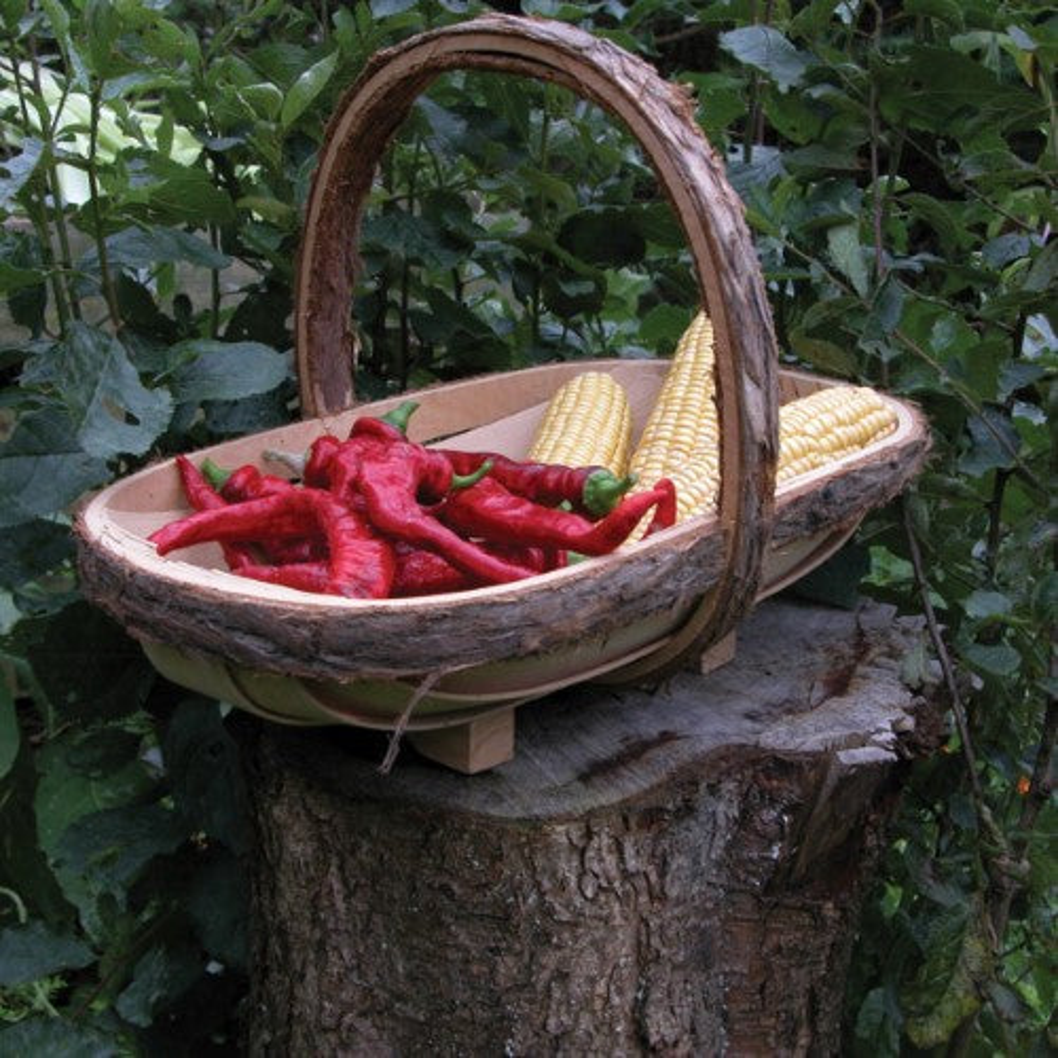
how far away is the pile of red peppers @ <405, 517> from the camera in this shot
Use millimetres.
1198 mm.
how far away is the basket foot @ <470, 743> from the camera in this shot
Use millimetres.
1232 mm.
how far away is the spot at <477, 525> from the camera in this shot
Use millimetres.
1229 mm.
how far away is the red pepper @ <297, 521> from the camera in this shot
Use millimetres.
1242 mm.
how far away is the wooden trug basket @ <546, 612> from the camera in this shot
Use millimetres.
1117 mm.
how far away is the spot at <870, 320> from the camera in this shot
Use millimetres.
1470 mm.
